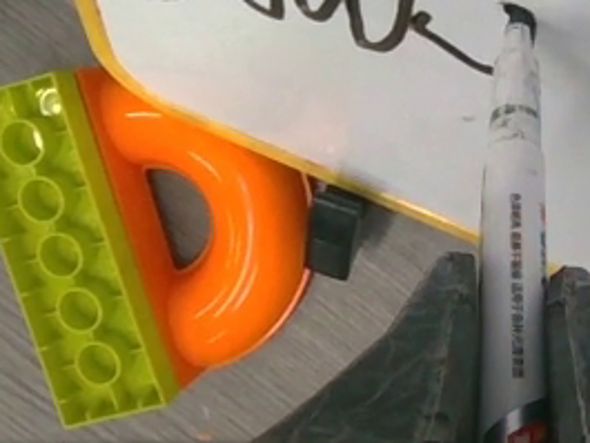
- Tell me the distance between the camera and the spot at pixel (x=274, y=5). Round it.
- 0.21 metres
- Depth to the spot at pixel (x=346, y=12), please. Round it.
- 0.20 metres
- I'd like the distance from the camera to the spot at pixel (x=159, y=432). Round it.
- 0.33 metres
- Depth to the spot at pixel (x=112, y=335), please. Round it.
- 0.29 metres
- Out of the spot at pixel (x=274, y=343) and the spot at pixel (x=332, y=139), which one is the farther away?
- the spot at pixel (x=274, y=343)
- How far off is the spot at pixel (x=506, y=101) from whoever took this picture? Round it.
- 0.16 metres
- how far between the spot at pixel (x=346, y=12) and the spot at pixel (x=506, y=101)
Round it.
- 0.05 metres
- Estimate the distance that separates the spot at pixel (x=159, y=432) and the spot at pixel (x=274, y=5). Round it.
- 0.17 metres
